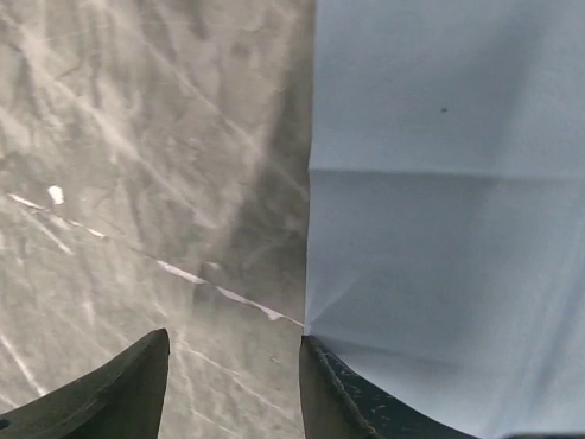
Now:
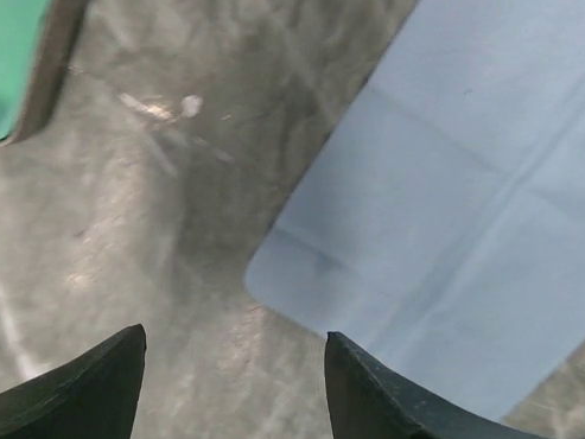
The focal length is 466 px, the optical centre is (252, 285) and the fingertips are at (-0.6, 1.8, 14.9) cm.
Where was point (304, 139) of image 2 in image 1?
[152, 210]
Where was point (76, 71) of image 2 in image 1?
out of view
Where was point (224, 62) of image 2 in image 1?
[62, 152]
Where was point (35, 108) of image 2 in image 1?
out of view
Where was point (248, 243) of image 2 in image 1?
[146, 307]
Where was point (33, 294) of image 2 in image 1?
[27, 346]
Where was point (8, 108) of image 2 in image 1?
out of view
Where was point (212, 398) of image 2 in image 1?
[176, 434]
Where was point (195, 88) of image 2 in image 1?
[52, 179]
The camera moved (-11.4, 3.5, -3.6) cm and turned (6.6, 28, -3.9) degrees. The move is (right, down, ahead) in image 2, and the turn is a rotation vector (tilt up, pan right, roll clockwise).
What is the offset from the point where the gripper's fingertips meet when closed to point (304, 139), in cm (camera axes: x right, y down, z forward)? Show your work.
Match in image 1: (152, 210)
Lens distortion: small
With the camera's turn undone = (152, 210) rotated by (-6.6, -28, 3.9) degrees = (-131, 235)
Disparity in x = -131 - 304 = -435 px
Pixels from centre = -131 - 252 = -383 px
Depth = (focal length * move right - pixels from centre * move ahead) / disparity = (466 * (-11.4) - (-383) * (-3.6)) / (-435) = (-5312.4 - 1378.8) / (-435) = -6691.2 / (-435) = 15.4 cm
Right of the camera = (x - centre x) * depth / focal length = (304 - 252) * 15.4 / 466 = 1.7 cm
Down from the camera = (y - centre y) * depth / focal length = (139 - 285) * 15.4 / 466 = -4.8 cm
From the fingertips = (right, down, depth) - fingertips = (1.7, -4.8, 15.4) - (-0.6, 1.8, 14.9) = (2.3, -6.6, 0.5) cm
Would the fingertips close on that exact spot? no
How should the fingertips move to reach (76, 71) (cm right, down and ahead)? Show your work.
Match in image 1: out of view, so can't triangulate
Depth: about 14.4 cm
Right of the camera = (x - centre x) * depth / focal length = (76 - 252) * 14.4 / 466 = -5.4 cm
Down from the camera = (y - centre y) * depth / focal length = (71 - 285) * 14.4 / 466 = -6.6 cm
From the fingertips = (right, down, depth) - fingertips = (-5.4, -6.6, 14.4) - (-0.6, 1.8, 14.9) = (-4.8, -8.4, -0.5) cm
Would the fingertips close on that exact spot? no
